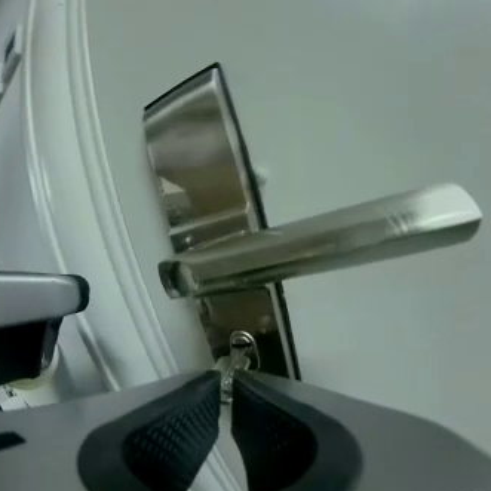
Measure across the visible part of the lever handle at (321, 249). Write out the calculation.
Actual size: about 1.9 cm
Endpoints: (314, 215), (326, 270)
Apparent size = sqrt((326 - 314)^2 + (270 - 215)^2) = 56 px
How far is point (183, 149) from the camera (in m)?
0.145
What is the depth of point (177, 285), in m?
0.100
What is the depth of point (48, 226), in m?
0.217
